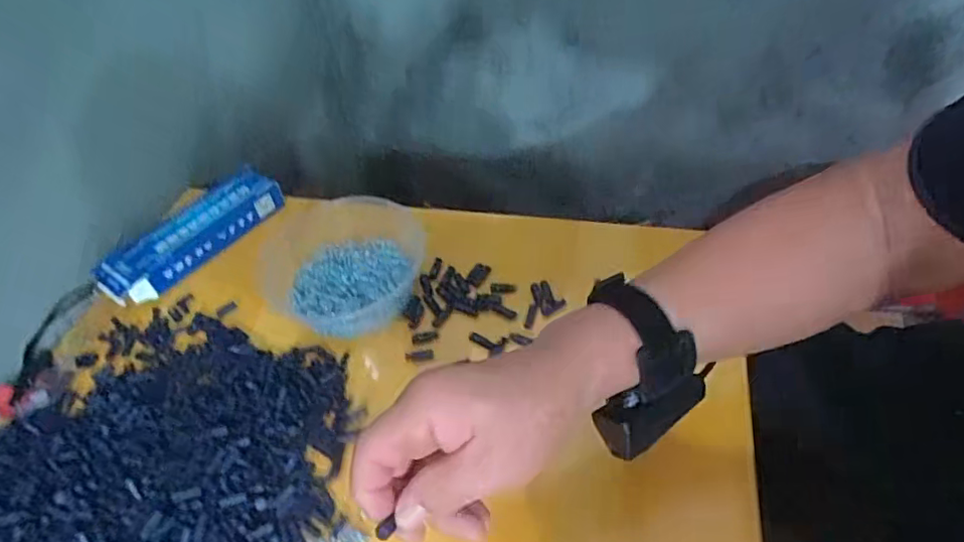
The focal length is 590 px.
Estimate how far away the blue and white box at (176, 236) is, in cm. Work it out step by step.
Endpoints: (105, 293), (278, 183)
True size ~ 20.3 cm
Size in pixels = sqrt((278 - 105)**2 + (293 - 183)**2) = 205 px
Depth = focal length * true size / size in pixels = 590 * 20.3 / 205 = 58.4 cm
